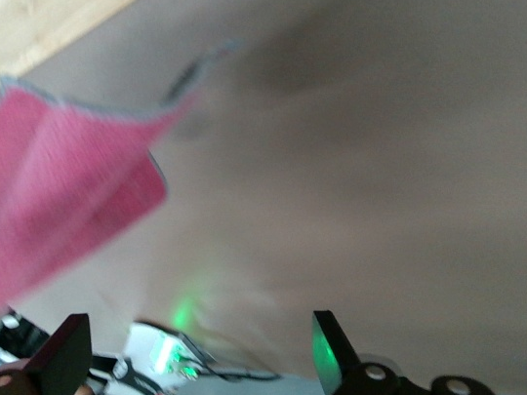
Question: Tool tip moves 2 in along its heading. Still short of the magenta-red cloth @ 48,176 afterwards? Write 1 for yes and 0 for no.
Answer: 1

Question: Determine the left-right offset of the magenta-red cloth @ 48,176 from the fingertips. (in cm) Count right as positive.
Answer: -10.4

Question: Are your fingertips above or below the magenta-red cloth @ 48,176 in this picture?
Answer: below

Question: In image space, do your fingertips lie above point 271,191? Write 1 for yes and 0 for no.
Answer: 0

